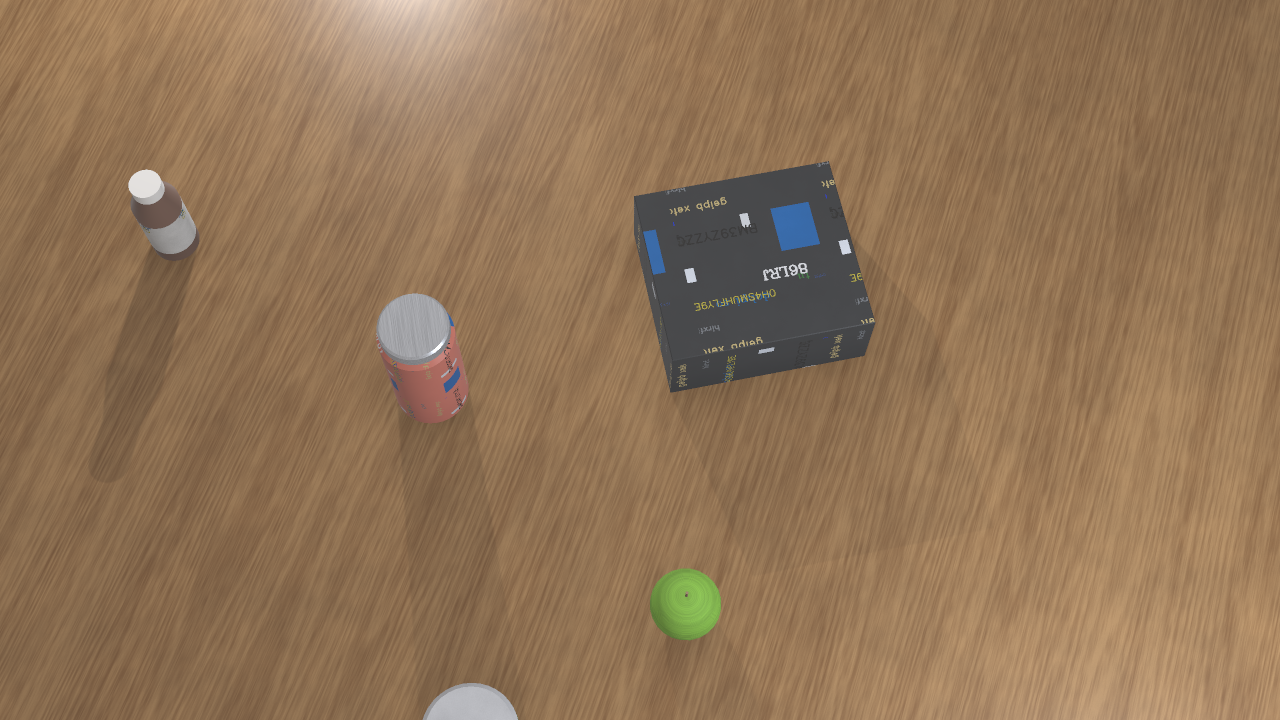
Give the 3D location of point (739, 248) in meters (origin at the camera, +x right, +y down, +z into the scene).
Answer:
(0.093, -0.105, 1.521)

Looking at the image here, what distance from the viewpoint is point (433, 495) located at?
4.946 feet

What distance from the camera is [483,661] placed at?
1.45m

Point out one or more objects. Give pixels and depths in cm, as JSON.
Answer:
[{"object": "bottle", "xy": [162, 216], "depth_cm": 152.7}]

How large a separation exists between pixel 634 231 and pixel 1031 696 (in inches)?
22.74

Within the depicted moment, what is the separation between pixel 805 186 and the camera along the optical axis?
5.077ft

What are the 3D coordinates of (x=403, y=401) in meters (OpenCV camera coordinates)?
(-0.219, 0.038, 1.497)

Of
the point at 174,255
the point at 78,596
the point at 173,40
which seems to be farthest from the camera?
the point at 173,40

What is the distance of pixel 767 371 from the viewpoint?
154.9 centimetres

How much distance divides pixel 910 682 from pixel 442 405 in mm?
492

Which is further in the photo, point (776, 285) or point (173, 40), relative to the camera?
point (173, 40)

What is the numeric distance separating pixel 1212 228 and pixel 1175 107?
0.466ft

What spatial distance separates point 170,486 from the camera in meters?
1.51

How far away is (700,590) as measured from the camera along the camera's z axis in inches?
55.70

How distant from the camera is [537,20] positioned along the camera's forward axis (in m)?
1.72

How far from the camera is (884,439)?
1.53m

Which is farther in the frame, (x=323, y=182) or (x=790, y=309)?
(x=323, y=182)

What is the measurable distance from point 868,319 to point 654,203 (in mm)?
231
